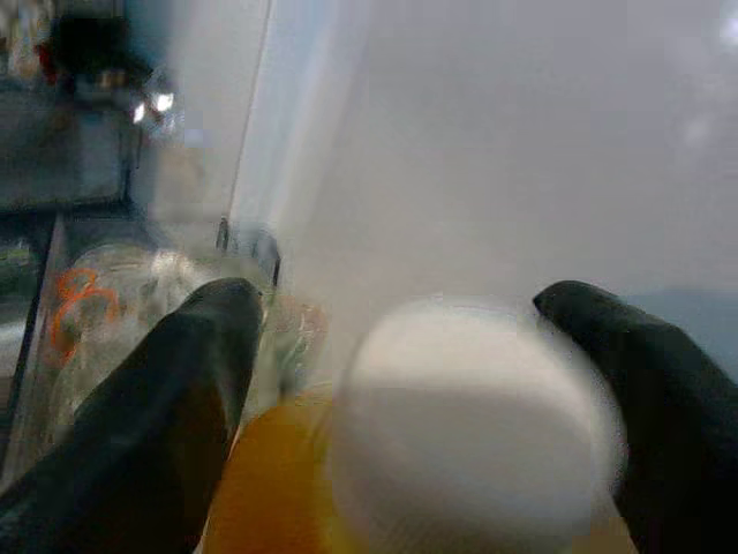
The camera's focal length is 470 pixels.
- point (421,103) camera distance: 205 mm
- real distance point (203,60) to point (128,312): 191 mm
- depth reading for point (250,210): 290 mm
